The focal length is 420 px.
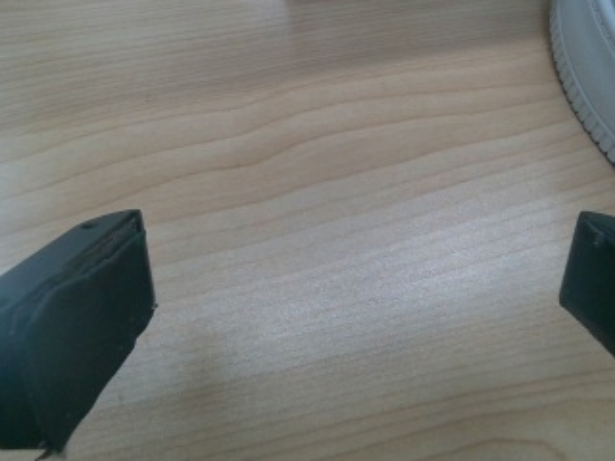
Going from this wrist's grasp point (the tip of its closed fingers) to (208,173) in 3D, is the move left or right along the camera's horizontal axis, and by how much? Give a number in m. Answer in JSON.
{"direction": "left", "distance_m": 0.045}

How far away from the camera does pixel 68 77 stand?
0.547ft

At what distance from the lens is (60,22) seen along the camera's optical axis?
18.2 centimetres

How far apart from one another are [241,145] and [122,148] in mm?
42

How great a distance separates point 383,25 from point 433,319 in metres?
0.133

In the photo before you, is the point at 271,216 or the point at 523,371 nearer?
the point at 523,371

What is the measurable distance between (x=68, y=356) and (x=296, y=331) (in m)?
0.066

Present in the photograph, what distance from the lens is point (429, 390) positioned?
11.3 cm

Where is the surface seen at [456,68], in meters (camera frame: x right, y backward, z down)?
(0.063, -0.172, -0.068)

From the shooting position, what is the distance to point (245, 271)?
0.129m

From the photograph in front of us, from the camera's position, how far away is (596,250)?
0.077 metres

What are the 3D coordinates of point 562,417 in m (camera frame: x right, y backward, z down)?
(0.070, -0.109, 0.051)

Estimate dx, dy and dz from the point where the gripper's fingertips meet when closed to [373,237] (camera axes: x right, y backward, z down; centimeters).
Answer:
(1.1, -2.8, 0.7)

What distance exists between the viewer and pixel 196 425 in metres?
0.109

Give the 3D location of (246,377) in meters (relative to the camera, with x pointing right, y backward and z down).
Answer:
(-0.016, -0.115, 0.040)

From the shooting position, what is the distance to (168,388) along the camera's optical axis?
113 millimetres

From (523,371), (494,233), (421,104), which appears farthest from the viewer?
(421,104)

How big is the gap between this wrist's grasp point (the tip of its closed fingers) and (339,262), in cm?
2.8

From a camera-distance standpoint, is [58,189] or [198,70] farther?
[198,70]

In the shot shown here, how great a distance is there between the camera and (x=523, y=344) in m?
0.118

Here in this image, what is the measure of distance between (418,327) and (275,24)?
0.142 m

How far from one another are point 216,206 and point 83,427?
0.071 m

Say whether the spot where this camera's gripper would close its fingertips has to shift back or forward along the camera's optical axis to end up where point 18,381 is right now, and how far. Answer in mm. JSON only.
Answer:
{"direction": "back", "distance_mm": 50}

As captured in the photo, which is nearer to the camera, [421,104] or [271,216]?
[271,216]

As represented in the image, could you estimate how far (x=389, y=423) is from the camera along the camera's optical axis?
0.109 metres

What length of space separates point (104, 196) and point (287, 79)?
3.19 inches

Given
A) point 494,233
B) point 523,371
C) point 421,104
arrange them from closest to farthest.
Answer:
point 523,371 → point 494,233 → point 421,104
